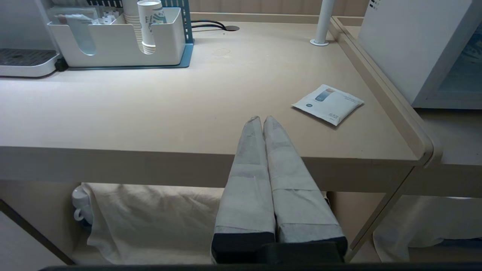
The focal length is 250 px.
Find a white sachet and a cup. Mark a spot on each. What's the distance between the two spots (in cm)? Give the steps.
White sachet: pixel (328, 102), depth ≈ 51.4 cm
Cup: pixel (151, 12), depth ≈ 55.8 cm
Gap across the image ≈ 43.8 cm
Depth gap = 55.8 - 51.4 = 4.4 cm
Total distance = √(gap across the image² + depth gap²) = √(43.8² + 4.4²) = 44.0 cm
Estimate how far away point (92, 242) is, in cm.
78.0
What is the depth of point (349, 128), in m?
0.460
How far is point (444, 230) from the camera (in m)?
0.738
